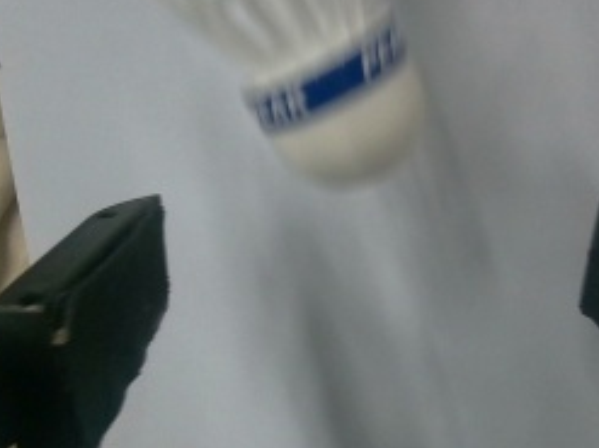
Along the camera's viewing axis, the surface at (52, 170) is 17 centimetres out.
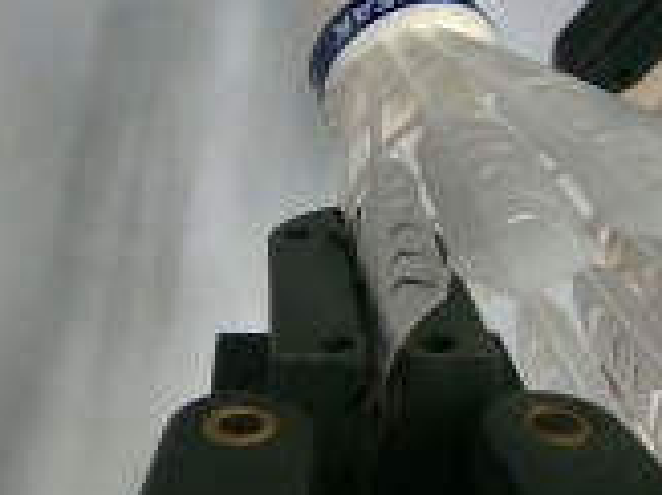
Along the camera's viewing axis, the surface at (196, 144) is 20 centimetres out.
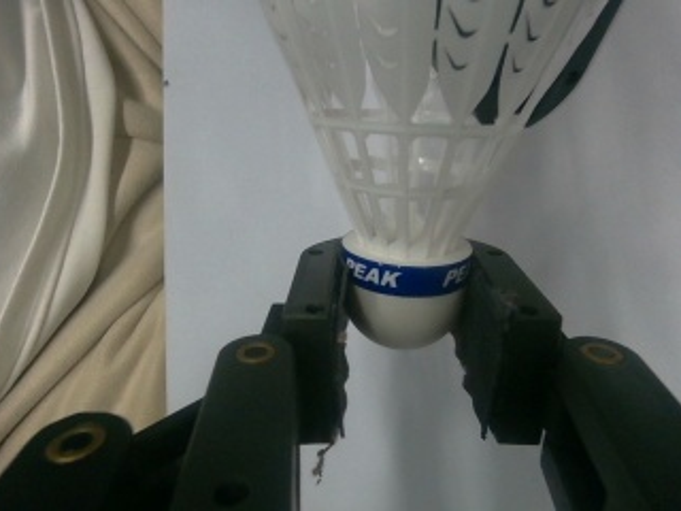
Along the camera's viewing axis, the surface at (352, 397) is 16 centimetres out.
